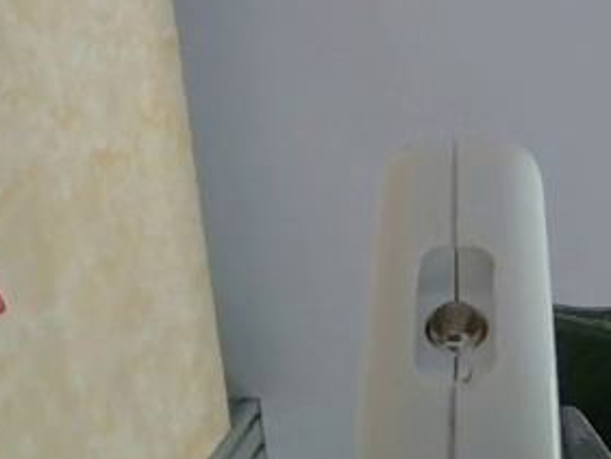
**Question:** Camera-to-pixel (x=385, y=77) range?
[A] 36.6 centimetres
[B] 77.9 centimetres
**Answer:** [B] 77.9 centimetres

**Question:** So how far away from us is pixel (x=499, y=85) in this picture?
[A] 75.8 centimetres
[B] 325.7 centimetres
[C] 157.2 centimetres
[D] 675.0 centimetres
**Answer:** [A] 75.8 centimetres

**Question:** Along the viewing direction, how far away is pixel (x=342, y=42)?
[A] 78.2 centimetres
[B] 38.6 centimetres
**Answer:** [A] 78.2 centimetres

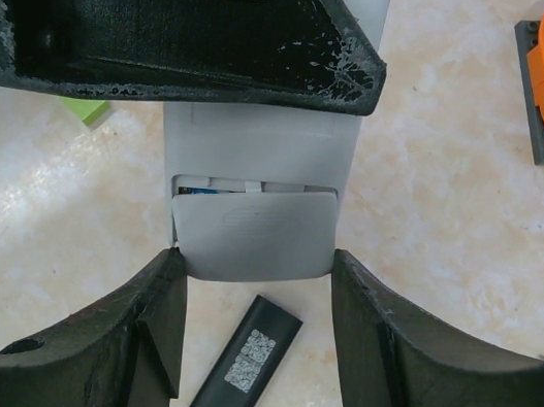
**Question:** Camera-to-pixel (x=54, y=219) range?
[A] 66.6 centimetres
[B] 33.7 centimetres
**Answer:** [B] 33.7 centimetres

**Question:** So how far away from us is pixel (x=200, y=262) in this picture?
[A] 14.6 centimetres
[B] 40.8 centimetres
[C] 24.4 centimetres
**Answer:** [A] 14.6 centimetres

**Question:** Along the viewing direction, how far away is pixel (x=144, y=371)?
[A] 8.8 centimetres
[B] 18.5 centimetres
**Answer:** [A] 8.8 centimetres

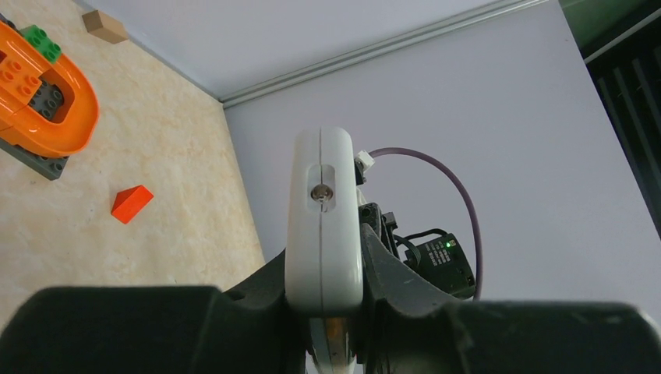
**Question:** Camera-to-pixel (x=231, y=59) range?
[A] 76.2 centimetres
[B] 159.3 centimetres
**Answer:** [A] 76.2 centimetres

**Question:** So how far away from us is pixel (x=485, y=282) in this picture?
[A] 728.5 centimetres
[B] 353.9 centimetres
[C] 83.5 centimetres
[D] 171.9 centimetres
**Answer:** [C] 83.5 centimetres

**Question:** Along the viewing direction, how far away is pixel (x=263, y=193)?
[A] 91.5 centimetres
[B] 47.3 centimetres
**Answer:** [A] 91.5 centimetres

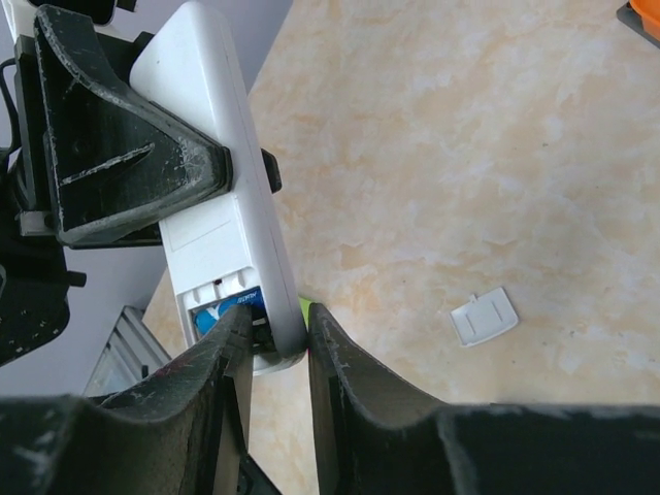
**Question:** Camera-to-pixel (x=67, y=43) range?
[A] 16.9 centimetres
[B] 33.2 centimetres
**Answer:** [A] 16.9 centimetres

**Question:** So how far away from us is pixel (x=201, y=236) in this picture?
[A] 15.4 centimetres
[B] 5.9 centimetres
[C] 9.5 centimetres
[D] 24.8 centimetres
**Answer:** [A] 15.4 centimetres

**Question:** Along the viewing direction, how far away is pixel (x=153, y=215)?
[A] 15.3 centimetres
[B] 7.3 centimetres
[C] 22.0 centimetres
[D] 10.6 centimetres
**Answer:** [A] 15.3 centimetres

